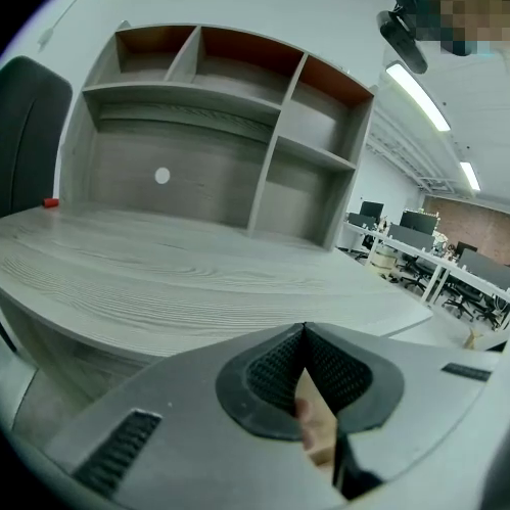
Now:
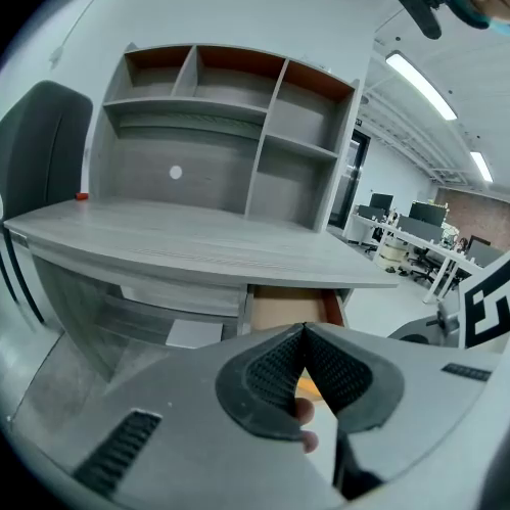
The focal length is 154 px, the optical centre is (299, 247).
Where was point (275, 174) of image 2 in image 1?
[283, 183]
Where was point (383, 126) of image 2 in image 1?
[375, 135]
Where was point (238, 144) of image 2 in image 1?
[240, 146]
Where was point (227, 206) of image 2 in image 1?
[225, 219]
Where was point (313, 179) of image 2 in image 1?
[323, 190]
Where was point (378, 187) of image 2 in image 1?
[367, 195]
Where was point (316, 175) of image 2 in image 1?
[327, 186]
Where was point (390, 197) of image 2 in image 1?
[381, 205]
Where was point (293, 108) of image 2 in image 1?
[305, 110]
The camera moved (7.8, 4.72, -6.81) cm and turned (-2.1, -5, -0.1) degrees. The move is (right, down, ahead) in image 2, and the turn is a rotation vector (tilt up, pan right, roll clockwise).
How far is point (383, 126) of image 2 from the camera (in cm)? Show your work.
Match in image 1: (375, 135)
Lens distortion: too large to triangulate
Depth ≈ 250.4 cm
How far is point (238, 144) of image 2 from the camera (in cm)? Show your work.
Match in image 1: (240, 146)
Lens distortion: too large to triangulate
Depth ≈ 47.4 cm
